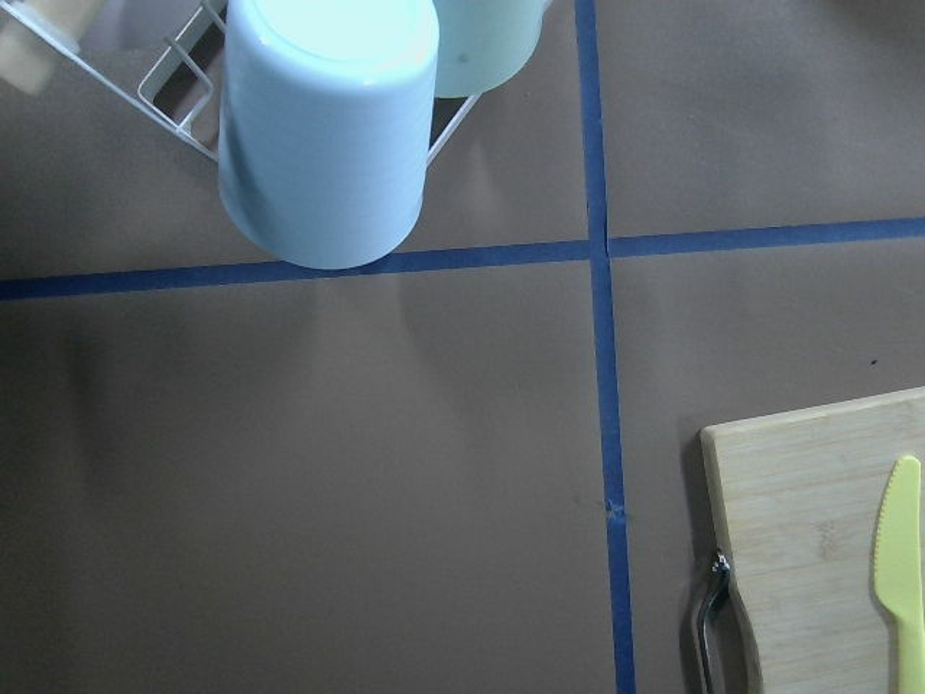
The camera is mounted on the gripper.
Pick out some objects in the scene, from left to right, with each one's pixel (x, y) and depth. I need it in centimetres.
- white wire dish rack: [179, 91]; 33.3 cm
- light blue cup: [327, 107]; 18.3 cm
- light blue cup: [484, 44]; 23.0 cm
- wooden cutting board: [797, 496]; 32.9 cm
- yellow plastic knife: [896, 560]; 33.0 cm

